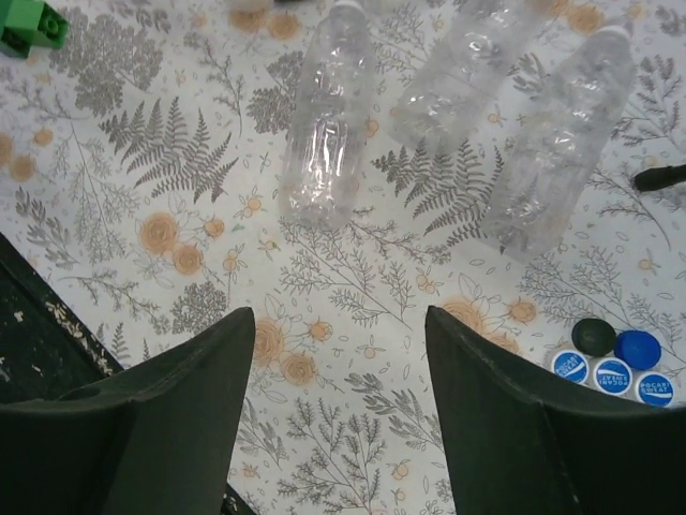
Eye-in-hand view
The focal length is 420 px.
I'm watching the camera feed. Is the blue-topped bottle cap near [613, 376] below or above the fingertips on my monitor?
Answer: In the photo, the blue-topped bottle cap near [613, 376] is below the fingertips.
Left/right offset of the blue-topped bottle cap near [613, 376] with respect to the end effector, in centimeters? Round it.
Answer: That's 21 cm right.
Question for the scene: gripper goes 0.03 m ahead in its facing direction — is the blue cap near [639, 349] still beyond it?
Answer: yes
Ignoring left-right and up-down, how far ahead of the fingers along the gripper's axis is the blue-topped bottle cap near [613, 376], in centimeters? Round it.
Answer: Roughly 6 cm.
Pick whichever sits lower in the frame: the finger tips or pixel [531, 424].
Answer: Pixel [531, 424] is lower in the frame.
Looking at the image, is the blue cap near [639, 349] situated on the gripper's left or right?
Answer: Right, as far as I can tell.
